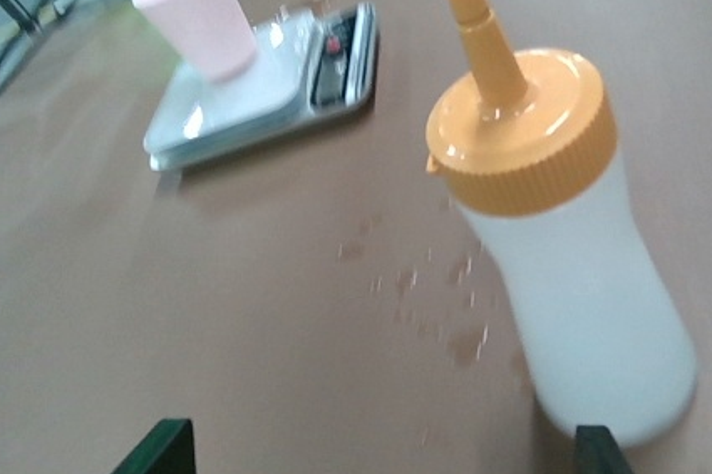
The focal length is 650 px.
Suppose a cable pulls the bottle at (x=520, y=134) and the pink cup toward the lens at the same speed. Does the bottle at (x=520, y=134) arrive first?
yes
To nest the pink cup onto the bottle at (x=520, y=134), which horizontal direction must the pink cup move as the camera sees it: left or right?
right
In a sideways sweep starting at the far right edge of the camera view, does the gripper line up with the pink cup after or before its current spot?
after
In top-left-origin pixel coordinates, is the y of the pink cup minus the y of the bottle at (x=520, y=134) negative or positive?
negative
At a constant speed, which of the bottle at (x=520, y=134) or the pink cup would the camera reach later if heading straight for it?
the pink cup
